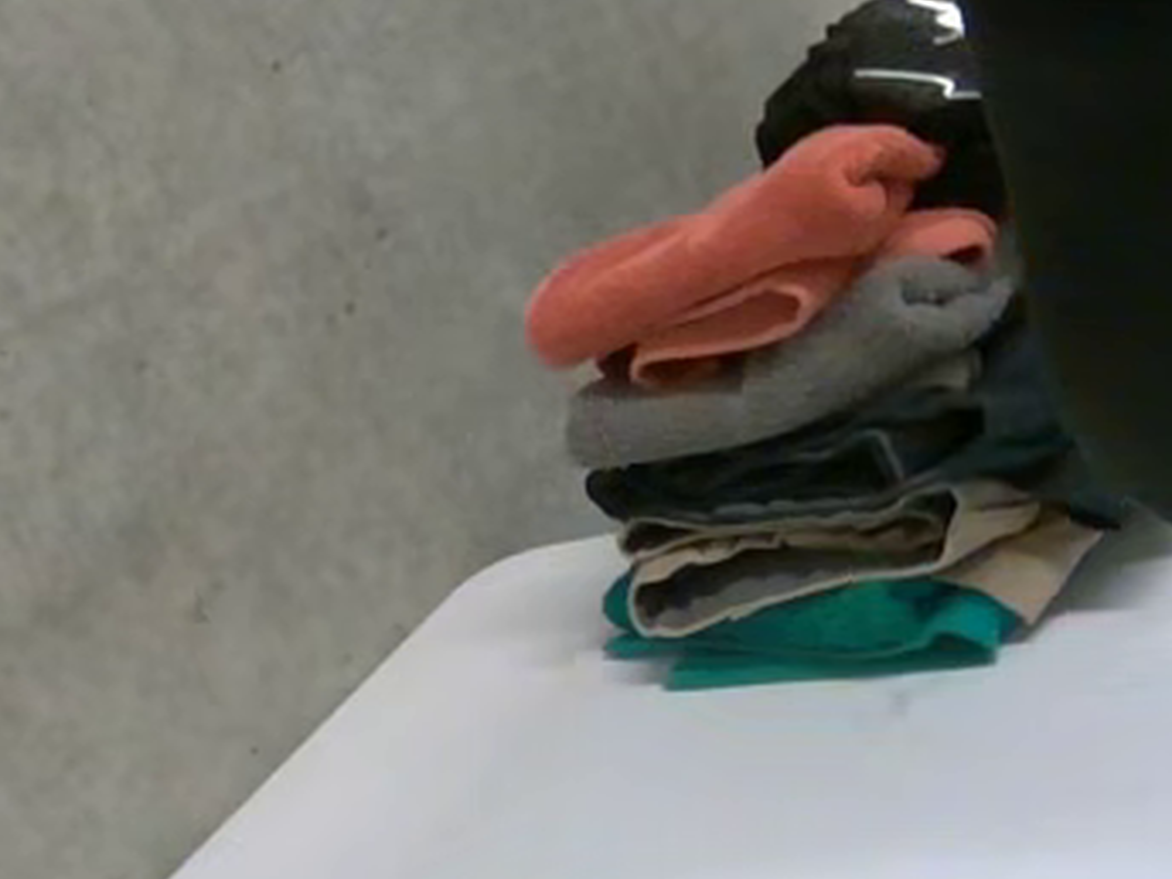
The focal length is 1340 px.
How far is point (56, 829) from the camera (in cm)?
68.5
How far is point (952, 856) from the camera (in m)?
0.448
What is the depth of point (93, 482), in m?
0.754
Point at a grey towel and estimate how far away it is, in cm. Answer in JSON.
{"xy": [911, 308], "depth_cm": 53.9}
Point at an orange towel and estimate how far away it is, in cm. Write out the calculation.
Position in the image: (781, 236)
Endpoints: (551, 362), (939, 162)
Size in the image = sqrt((939 - 551)**2 + (362 - 162)**2) = 437 px
Actual size ~ 19.6 cm
Depth = focal length * actual size / size in the image = 1340 * 19.6 / 437 = 60.1 cm
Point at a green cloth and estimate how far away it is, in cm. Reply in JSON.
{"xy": [880, 628], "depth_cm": 55.5}
